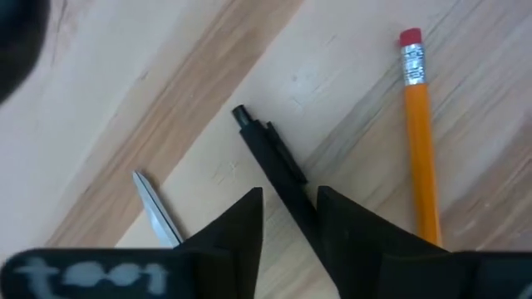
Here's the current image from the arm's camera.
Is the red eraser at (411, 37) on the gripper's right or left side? Right!
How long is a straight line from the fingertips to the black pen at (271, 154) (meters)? My estimate: 0.020 m.
